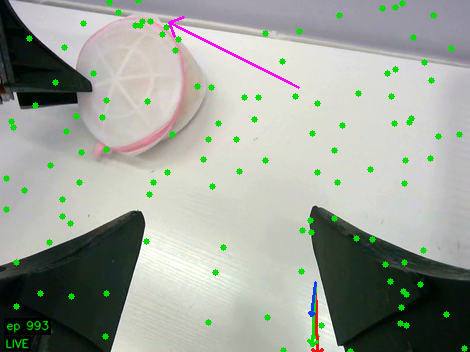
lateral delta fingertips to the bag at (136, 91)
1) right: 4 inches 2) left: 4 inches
2
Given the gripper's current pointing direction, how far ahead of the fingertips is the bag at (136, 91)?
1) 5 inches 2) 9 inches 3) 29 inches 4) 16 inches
2
